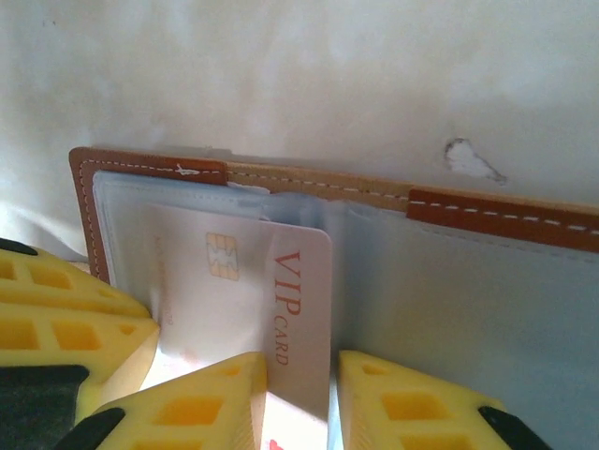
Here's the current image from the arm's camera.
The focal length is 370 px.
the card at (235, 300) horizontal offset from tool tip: 1.7 centimeters to the left
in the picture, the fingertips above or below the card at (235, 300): below
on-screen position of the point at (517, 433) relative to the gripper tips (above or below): below
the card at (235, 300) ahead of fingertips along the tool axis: 0.7 centimeters
